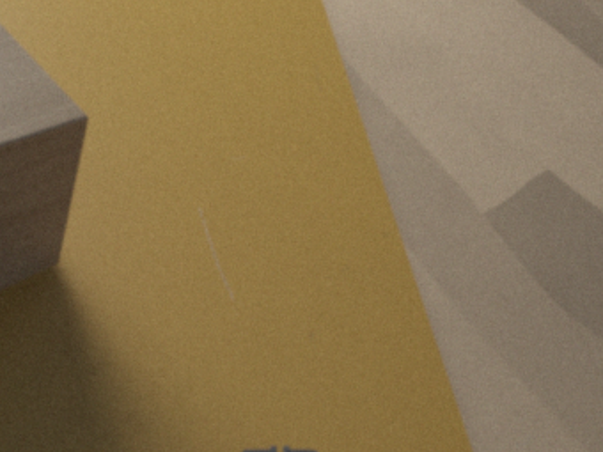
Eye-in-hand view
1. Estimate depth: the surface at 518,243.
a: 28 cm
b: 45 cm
a
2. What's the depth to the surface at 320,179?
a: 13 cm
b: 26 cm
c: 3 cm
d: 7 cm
b
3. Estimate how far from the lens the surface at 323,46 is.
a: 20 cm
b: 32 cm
b
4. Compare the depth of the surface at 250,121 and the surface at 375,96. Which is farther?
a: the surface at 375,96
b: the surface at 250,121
a
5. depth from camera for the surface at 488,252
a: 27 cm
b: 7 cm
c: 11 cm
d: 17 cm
a
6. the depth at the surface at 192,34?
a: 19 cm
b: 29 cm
b
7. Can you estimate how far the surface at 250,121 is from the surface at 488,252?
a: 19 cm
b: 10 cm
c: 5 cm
b
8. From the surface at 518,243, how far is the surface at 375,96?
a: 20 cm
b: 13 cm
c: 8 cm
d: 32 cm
c
